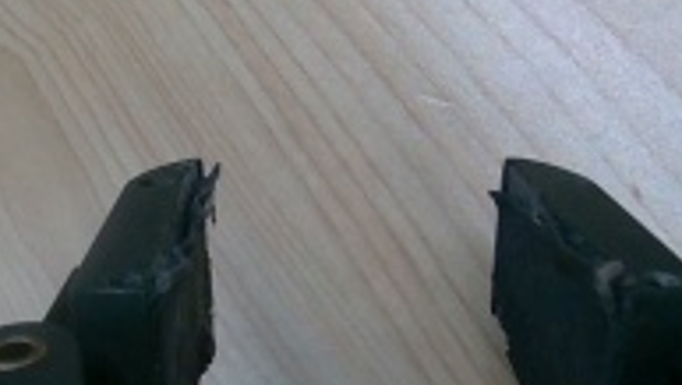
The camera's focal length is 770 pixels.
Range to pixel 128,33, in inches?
7.1

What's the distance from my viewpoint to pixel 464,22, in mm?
152

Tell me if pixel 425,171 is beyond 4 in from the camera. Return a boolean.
true

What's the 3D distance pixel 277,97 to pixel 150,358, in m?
0.095

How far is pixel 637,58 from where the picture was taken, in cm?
14.0

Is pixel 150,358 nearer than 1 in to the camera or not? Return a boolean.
false

